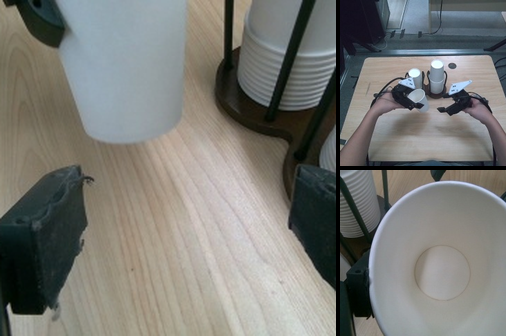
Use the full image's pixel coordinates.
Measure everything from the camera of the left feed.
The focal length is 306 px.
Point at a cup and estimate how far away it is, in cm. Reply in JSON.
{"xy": [122, 63], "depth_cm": 12.0}
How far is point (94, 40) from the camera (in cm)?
11.5
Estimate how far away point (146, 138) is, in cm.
14.7
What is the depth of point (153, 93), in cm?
13.3
